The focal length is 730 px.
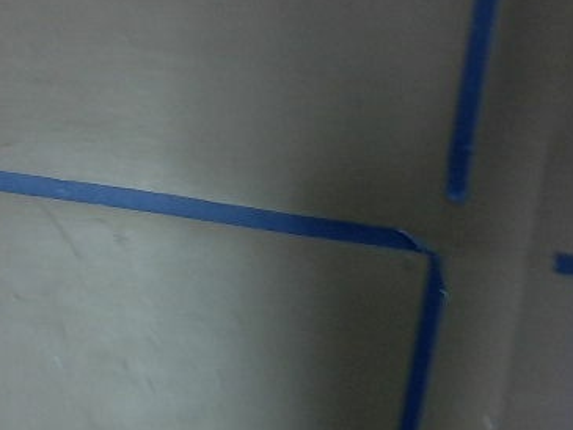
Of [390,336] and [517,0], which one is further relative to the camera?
[390,336]

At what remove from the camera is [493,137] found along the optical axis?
13.97 inches

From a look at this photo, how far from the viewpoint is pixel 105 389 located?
1.243ft

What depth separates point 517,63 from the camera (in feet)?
1.146

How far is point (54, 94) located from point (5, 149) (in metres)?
0.037

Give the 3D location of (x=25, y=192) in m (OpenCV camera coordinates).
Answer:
(-0.130, -0.011, 0.361)

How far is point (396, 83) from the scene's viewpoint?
1.153ft

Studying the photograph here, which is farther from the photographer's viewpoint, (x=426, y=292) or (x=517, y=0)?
(x=426, y=292)

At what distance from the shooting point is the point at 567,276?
36.6 cm

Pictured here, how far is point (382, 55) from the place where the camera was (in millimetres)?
349

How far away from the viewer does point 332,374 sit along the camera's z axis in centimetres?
37.7

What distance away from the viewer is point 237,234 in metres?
0.364

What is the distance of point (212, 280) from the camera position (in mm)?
368

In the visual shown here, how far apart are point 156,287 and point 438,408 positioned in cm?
16.1

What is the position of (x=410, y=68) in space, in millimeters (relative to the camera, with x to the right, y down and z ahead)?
(58, -69, 350)

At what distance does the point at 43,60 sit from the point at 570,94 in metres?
0.250

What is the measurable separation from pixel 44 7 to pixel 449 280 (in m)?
0.235

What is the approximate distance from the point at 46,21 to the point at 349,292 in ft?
0.643

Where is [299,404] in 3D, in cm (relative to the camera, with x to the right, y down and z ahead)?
(0.7, 10.0, 38.0)
